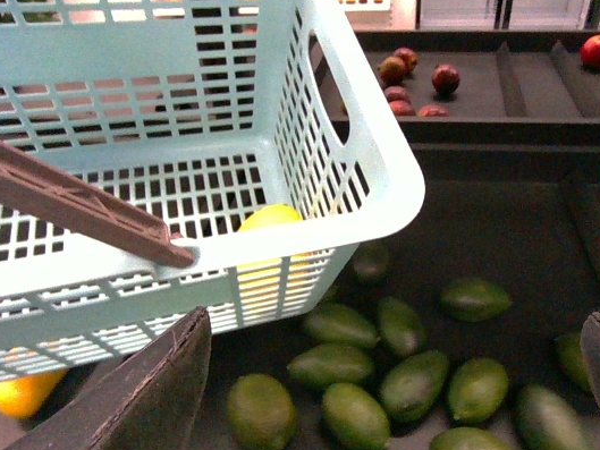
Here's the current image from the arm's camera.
the green fruit aperture needed = 4.9 centimeters
approx. length of the green fruit = 7.3 centimeters
